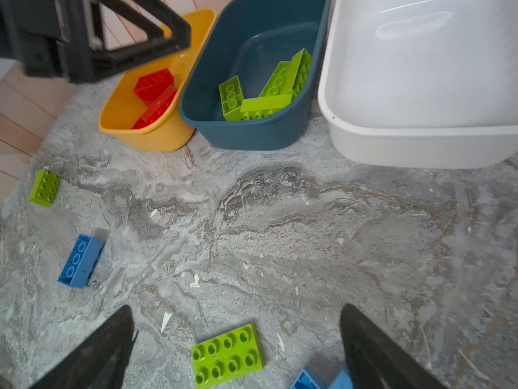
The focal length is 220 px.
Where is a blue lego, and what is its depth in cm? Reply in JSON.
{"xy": [84, 255], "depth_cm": 31.0}
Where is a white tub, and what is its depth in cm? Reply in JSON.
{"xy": [441, 88], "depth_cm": 22.7}
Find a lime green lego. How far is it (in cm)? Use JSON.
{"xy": [228, 356], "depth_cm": 19.6}
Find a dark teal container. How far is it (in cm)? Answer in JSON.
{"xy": [260, 31], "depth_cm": 37.4}
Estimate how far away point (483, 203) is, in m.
0.177
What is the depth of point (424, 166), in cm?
19.9
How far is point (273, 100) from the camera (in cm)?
26.9
